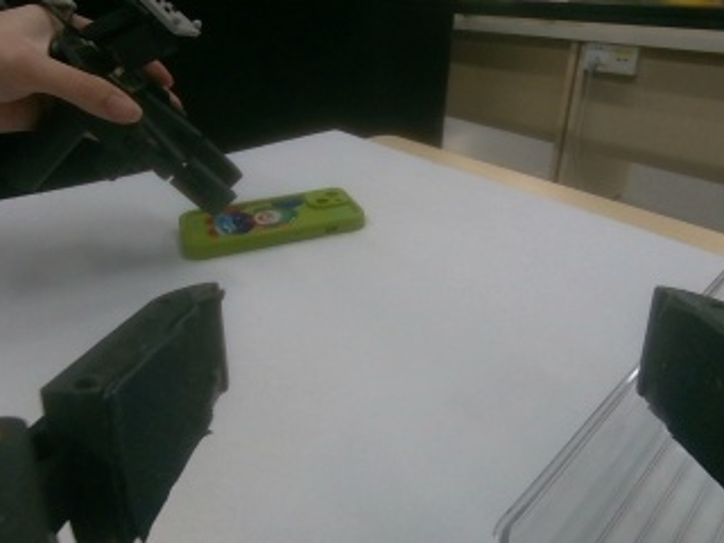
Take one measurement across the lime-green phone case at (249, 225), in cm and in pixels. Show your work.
Real span ≈ 14.6 cm
Opposite edges: (182, 237), (358, 207)
Span in pixels = √((358 - 182)² + (237 - 207)²) = 179 px
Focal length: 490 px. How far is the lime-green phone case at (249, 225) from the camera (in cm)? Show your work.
Depth = focal length × real span / span in pixels = 490 × 14.6 / 179 = 40.0 cm
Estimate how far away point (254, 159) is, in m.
0.584
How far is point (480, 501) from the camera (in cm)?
20.2
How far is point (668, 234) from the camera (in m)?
0.452
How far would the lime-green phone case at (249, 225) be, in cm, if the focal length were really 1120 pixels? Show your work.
Depth = focal length × real span / span in pixels = 1120 × 14.6 / 179 = 91.4 cm
